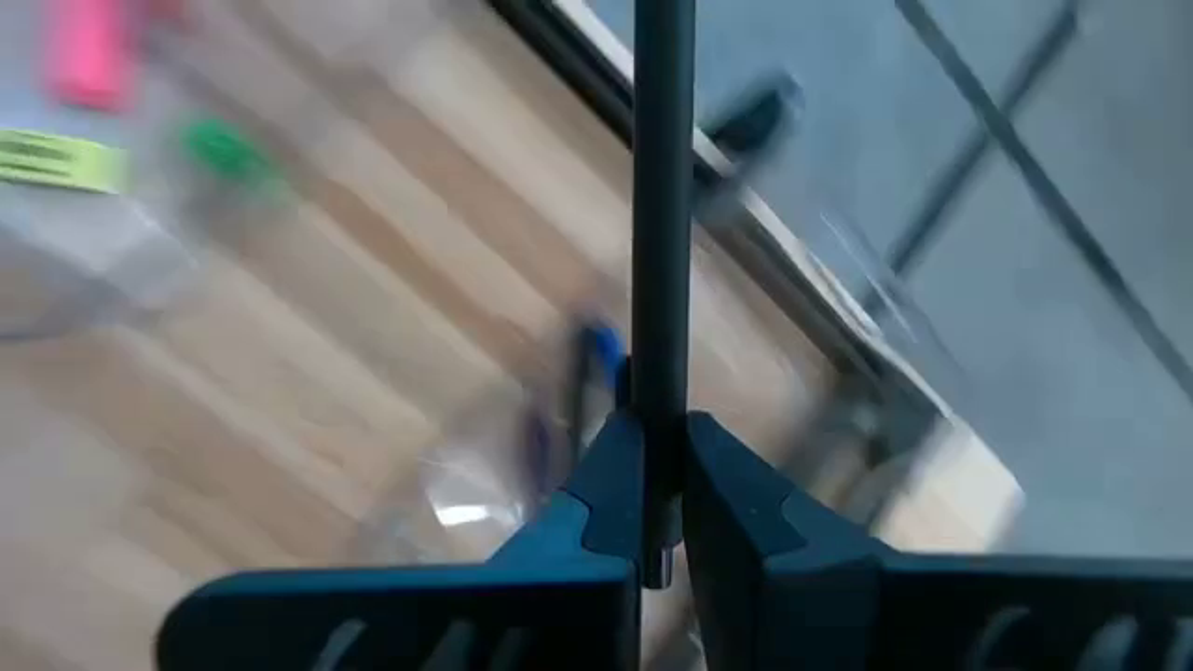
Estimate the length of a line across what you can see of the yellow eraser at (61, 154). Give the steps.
Real size ≈ 2.1 cm
Opposite edges: (57, 186), (64, 136)
Size in pixels = √((64 - 57)² + (186 - 136)²) = 50 px
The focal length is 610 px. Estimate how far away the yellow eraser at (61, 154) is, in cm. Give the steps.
Distance = focal length × real size / size in pixels = 610 × 2.1 / 50 = 25.6 cm
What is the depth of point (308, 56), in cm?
29.2
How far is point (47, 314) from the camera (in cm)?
25.4
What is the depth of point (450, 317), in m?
0.313
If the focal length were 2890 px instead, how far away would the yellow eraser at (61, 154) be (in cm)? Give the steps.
Distance = focal length × real size / size in pixels = 2890 × 2.1 / 50 = 121.4 cm
